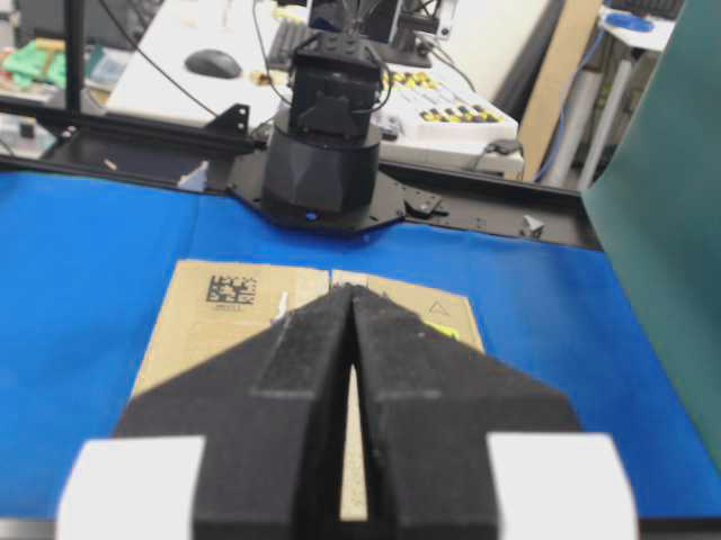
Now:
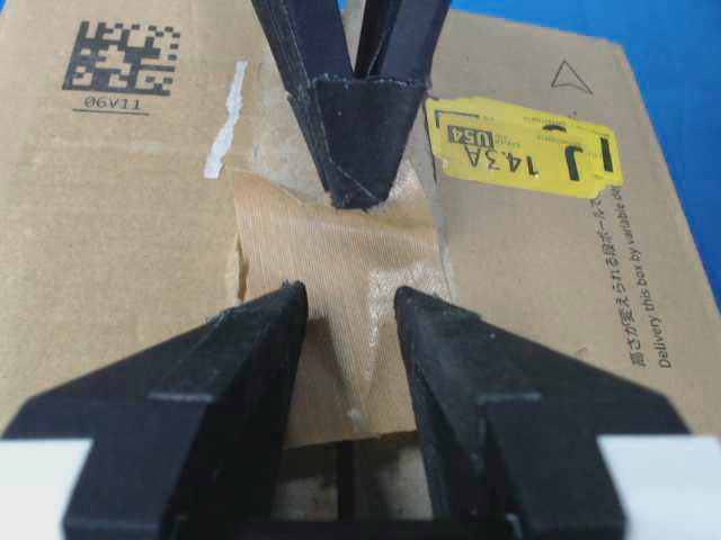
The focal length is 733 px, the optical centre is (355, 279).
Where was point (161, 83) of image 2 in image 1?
[249, 299]
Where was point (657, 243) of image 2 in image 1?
hidden
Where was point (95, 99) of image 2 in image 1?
[220, 305]
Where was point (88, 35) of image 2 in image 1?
[215, 281]
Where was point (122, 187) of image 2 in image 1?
[234, 337]
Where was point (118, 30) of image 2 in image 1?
[229, 279]
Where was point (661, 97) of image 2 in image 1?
[520, 343]
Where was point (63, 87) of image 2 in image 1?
[206, 300]
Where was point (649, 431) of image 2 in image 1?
on the gripper
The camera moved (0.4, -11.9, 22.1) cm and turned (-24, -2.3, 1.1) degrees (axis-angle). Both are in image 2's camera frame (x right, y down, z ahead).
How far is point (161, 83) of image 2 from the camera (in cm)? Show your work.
In image 1: (249, 299)
Lens distortion: small
Without the rotation = (249, 299) rotated by (24, 2.3, -1.1) degrees = (269, -21)
Disparity in x = 269 − 161 = 108 px
Pixels from centre = 269 − 355 = -86 px
Depth = (focal length × move right − pixels from centre × move ahead) / disparity = (733 × 0.4 − (-86) × 22.1) / 108 = (293.2 − (-1900.6)) / 108 = 2193.8 / 108 = 20.3 cm
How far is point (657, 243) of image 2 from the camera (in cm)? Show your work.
In image 1: hidden, so can't triangulate
Depth by eye ≈ 20.6 cm
